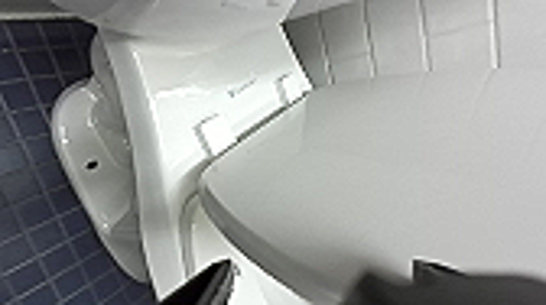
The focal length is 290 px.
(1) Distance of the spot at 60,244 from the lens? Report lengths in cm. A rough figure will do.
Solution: 57 cm
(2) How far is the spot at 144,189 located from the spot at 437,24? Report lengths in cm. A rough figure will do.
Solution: 45 cm
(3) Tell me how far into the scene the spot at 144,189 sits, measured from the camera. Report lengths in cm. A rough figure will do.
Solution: 29 cm
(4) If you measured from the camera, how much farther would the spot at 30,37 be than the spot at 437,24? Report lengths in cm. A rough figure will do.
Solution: 13 cm
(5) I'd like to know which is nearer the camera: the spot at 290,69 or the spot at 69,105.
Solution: The spot at 290,69
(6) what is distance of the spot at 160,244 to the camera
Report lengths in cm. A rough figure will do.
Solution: 29 cm
